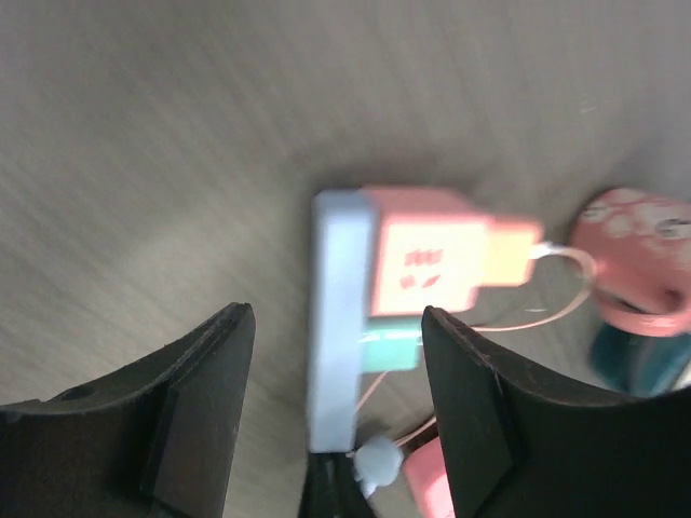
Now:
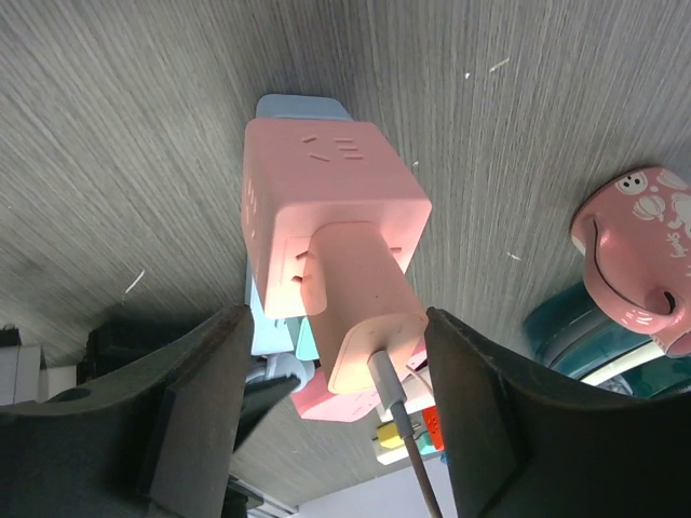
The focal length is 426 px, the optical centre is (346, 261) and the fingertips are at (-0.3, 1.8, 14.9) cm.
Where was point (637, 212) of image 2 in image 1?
[611, 233]
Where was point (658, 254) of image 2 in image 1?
[646, 261]
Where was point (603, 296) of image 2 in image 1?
[621, 316]
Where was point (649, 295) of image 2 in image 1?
[657, 298]
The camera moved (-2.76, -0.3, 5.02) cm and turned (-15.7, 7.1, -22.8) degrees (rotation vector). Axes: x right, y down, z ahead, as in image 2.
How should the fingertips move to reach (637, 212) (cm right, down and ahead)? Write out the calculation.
Same point in image 1: (611, 233)
Lens distortion: small
Corrected for the turn = (611, 233) rotated by (15.7, -7.1, 22.8) degrees = (562, 213)
Parallax in x = 562 - 637 = -75 px
Pixels from centre = 562 - 346 = 216 px
Depth = (focal length × move right - pixels from centre × move ahead) / parallax = (426 × (-2.76) - 216 × 5.02) / (-75) = (-1175.76 - 1084.32) / (-75) = -2260.08 / (-75) = 30.1 cm
Right of the camera ≈ 20.9 cm
Down from the camera ≈ -3.5 cm
From the fingertips = (right, down, depth) - fingertips = (20.9, -3.5, 30.1) - (-0.3, 1.8, 14.9) = (21.2, -5.3, 15.2) cm
Between the fingers? no
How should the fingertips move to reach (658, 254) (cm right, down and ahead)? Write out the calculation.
Same point in image 1: (646, 261)
Lens distortion: small
Corrected for the turn = (646, 261) rotated by (15.7, -7.1, 22.8) degrees = (575, 249)
Parallax in x = 575 - 658 = -83 px
Pixels from centre = 575 - 346 = 229 px
Depth = (focal length × move right - pixels from centre × move ahead) / parallax = (426 × (-2.76) - 229 × 5.02) / (-83) = (-1175.76 - 1149.58) / (-83) = -2325.34 / (-83) = 28.0 cm
Right of the camera ≈ 20.8 cm
Down from the camera ≈ -0.5 cm
From the fingertips = (right, down, depth) - fingertips = (20.8, -0.5, 28.0) - (-0.3, 1.8, 14.9) = (21.1, -2.3, 13.1) cm
Between the fingers? no
